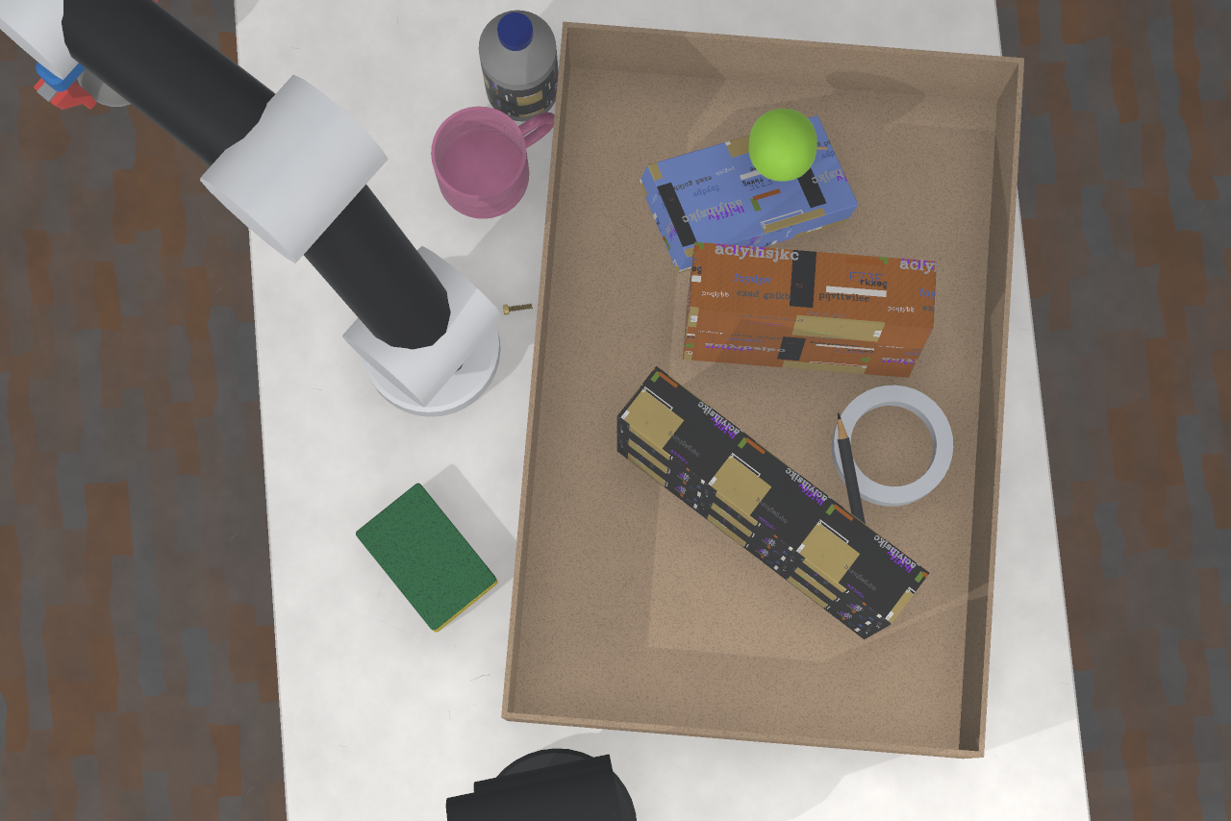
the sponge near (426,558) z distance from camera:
2.08 m
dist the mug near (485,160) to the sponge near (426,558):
0.37 m
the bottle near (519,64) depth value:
2.04 m
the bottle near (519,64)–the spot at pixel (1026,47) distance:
1.01 m
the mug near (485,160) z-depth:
2.16 m
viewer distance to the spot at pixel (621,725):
1.97 m
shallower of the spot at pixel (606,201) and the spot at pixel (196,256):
the spot at pixel (606,201)
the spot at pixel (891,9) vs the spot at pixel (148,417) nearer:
the spot at pixel (891,9)
